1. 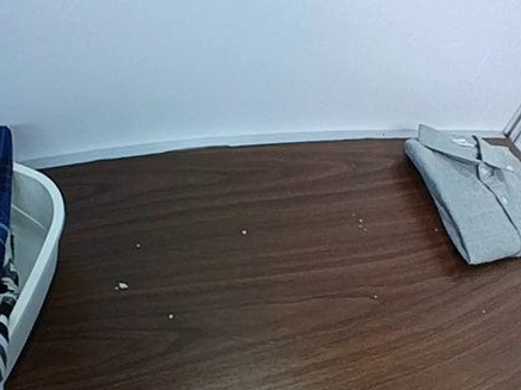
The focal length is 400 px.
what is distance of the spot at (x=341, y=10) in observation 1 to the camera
44.9 cm
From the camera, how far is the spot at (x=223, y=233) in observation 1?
41.6 cm
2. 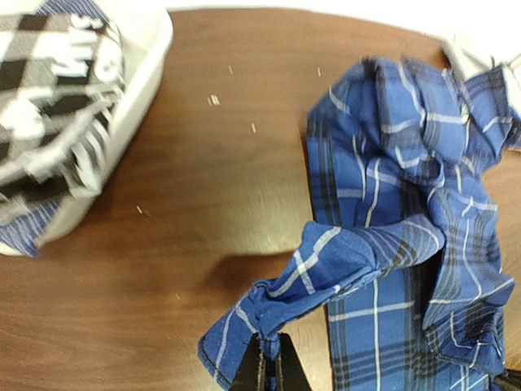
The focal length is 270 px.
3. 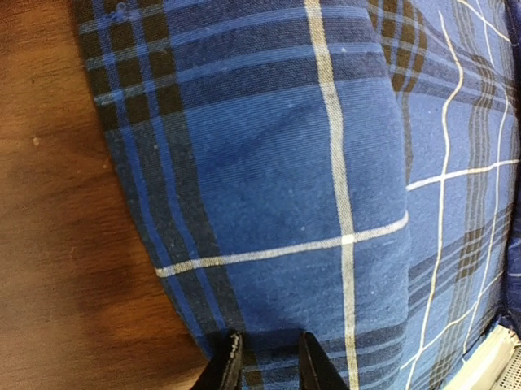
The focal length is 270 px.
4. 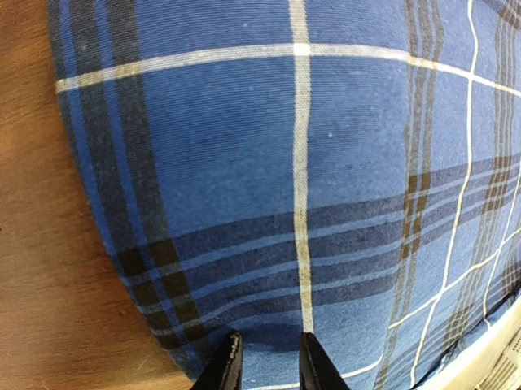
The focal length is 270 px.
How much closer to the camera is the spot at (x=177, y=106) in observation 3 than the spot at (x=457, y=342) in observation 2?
17.0 cm
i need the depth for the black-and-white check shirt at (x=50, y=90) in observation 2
18.3 cm
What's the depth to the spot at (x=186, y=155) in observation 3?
7.1 cm
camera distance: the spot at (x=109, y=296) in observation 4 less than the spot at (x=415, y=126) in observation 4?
yes
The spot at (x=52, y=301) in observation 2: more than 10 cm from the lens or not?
yes
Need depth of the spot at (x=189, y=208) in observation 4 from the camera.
6.8 cm
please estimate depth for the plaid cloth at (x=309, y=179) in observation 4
7.5 cm
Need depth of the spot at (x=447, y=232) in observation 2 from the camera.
22.2 cm
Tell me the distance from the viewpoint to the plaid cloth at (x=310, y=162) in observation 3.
7.3 cm
